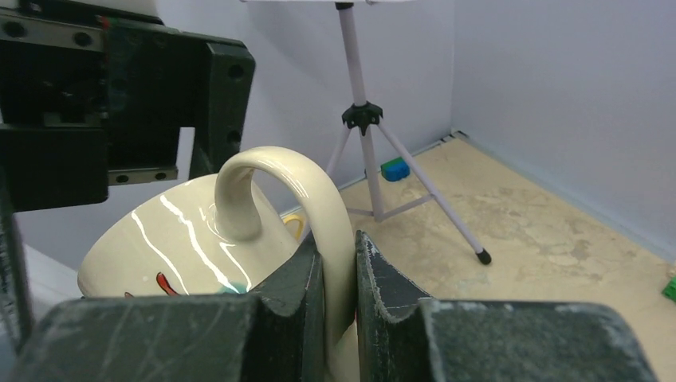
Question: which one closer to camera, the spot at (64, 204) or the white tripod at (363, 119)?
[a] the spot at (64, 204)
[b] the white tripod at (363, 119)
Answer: a

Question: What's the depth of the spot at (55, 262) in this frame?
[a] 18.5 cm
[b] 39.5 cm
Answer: b

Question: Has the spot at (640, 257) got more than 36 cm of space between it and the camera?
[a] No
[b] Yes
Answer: b

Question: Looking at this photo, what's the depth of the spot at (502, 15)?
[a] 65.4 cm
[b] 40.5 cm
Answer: a

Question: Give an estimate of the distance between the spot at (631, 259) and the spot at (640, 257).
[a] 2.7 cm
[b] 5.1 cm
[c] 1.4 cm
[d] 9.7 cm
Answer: c

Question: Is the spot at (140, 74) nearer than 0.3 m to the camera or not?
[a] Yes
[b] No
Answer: a

